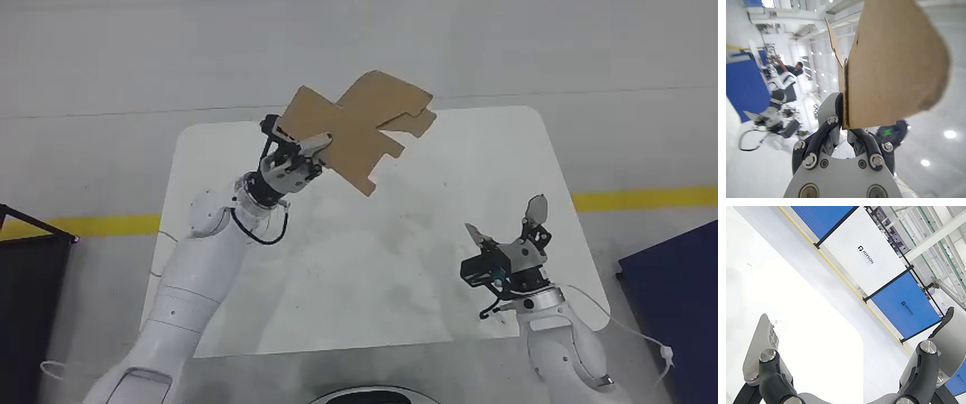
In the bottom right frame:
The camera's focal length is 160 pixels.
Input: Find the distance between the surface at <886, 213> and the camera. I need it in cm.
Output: Approximately 422.2 cm
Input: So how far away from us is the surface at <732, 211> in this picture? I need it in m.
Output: Approximately 0.456 m
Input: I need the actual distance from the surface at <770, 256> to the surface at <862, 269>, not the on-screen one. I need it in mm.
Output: Approximately 2442 mm
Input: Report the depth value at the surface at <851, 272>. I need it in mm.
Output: Approximately 2883 mm
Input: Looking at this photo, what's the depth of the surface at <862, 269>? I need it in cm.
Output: Approximately 281.8 cm
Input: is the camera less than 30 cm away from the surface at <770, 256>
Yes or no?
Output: No
